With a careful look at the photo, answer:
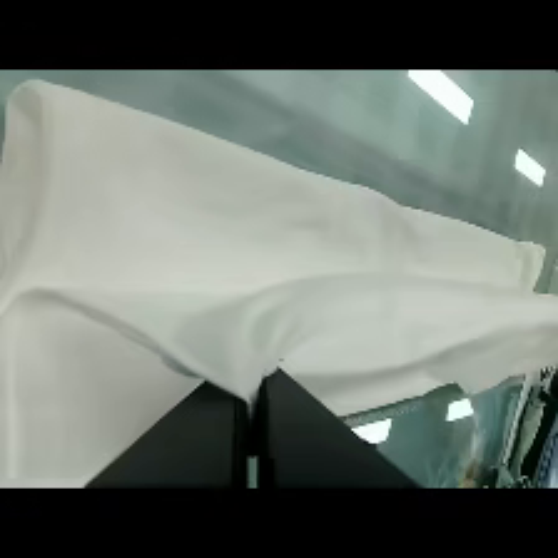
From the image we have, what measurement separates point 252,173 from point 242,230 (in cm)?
2.9

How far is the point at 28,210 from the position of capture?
20.8 cm

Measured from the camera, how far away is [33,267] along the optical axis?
0.212m

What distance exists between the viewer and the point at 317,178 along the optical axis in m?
0.337

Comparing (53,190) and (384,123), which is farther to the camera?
(384,123)

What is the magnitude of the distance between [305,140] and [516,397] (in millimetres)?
725

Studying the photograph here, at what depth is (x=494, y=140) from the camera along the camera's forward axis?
0.575 m

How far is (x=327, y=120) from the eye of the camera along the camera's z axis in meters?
0.345

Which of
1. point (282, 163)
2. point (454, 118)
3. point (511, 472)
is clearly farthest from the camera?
point (511, 472)

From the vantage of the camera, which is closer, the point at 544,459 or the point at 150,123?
the point at 150,123

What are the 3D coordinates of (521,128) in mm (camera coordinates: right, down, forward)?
(279, -171, 637)

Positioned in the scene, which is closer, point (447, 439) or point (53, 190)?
point (53, 190)

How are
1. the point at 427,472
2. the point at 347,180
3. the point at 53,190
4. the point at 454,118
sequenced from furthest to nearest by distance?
1. the point at 427,472
2. the point at 454,118
3. the point at 347,180
4. the point at 53,190

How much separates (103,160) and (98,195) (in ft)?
0.044

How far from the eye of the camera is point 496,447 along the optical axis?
0.869m

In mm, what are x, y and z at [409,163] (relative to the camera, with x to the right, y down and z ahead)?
(110, -92, 440)

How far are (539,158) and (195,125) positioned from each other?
580mm

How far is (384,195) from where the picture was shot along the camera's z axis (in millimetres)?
420

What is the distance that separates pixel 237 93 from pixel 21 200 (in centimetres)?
12.2

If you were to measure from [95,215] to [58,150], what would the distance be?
0.094 ft

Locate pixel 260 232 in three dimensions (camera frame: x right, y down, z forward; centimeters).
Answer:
(0.0, -2.9, 30.8)

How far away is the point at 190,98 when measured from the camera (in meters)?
0.260

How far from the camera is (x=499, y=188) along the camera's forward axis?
61.8 cm
